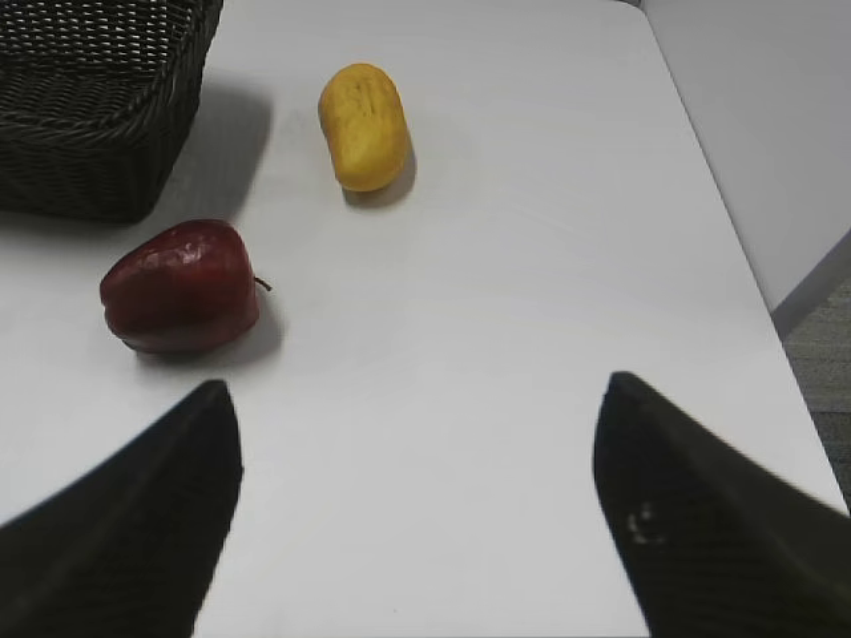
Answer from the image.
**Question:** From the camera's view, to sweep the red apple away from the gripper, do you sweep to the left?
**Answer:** yes

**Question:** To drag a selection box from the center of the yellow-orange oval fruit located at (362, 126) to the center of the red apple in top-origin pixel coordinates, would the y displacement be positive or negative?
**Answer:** positive

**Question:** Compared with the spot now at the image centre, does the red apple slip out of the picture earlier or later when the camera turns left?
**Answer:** later

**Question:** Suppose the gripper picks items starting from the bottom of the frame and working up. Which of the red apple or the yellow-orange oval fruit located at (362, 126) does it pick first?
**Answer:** the red apple

